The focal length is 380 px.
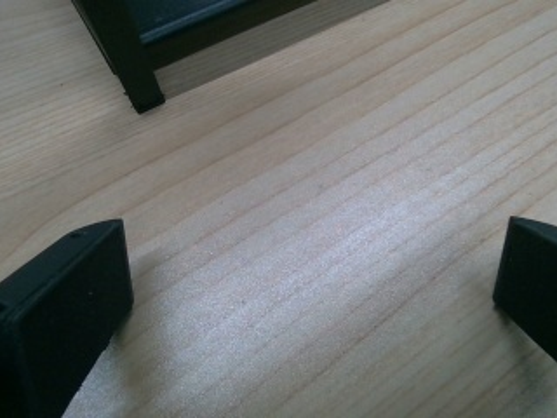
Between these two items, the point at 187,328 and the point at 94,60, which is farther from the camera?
the point at 94,60

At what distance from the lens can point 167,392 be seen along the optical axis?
0.282 feet

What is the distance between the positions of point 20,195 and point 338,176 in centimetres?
9.3

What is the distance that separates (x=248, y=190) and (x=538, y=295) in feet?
0.239

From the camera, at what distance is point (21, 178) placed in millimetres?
110

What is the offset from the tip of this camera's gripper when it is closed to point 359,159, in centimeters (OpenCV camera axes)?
(1.7, -2.2, 0.0)

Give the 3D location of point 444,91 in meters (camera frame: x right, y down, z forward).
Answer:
(0.055, -0.039, 0.126)

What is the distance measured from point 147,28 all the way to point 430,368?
11.9cm

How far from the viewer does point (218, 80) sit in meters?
0.127

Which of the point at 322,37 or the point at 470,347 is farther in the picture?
the point at 322,37

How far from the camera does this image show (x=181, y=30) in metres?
0.112

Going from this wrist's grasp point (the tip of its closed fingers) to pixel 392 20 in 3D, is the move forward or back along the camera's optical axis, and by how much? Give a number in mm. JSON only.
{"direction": "forward", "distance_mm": 28}

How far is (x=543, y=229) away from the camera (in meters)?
0.077

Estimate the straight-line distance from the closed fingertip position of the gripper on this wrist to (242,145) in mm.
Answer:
33

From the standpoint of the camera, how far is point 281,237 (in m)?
0.103

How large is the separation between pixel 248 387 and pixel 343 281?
0.114ft

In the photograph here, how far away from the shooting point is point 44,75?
12.8 centimetres

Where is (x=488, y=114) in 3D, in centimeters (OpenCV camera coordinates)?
(6.8, -3.1, 12.2)

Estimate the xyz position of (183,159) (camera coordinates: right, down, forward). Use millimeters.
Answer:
(-29, -15, 113)

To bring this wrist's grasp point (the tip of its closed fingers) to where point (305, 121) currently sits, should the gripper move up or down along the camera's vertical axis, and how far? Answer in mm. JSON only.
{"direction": "up", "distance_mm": 35}

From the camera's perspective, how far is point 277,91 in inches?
4.94

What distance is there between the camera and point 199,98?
0.406ft

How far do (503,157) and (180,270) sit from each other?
101 millimetres

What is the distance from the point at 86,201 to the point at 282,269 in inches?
2.34

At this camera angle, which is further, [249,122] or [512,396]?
[249,122]
